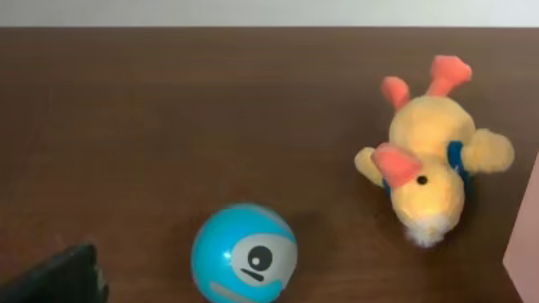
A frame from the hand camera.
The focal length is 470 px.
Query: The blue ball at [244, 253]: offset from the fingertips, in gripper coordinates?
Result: left 4.4 cm, down 10.4 cm, forward 11.0 cm
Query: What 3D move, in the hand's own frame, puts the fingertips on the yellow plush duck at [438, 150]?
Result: right 7.6 cm, down 10.3 cm, forward 20.8 cm
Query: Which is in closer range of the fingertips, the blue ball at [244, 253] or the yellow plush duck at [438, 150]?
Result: blue ball
